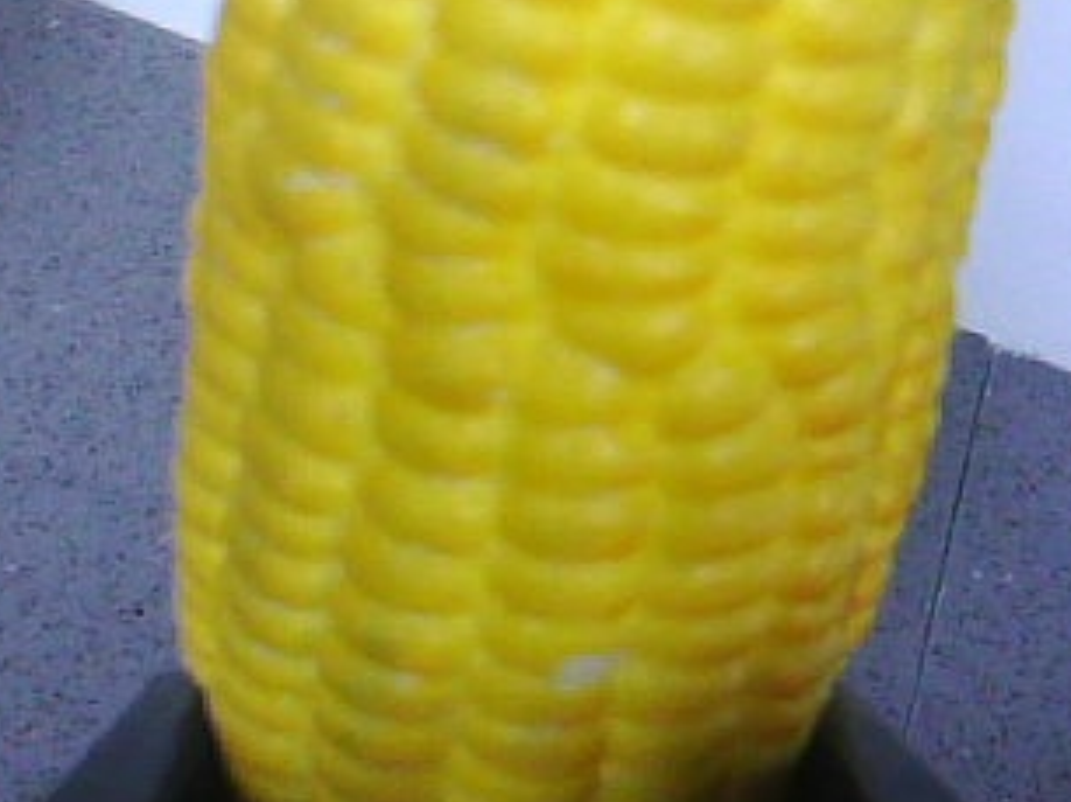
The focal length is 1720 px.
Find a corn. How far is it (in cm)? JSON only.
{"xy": [614, 47], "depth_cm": 7.7}
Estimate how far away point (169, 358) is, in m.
0.49
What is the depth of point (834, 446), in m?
0.09
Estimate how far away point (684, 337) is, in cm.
8.4
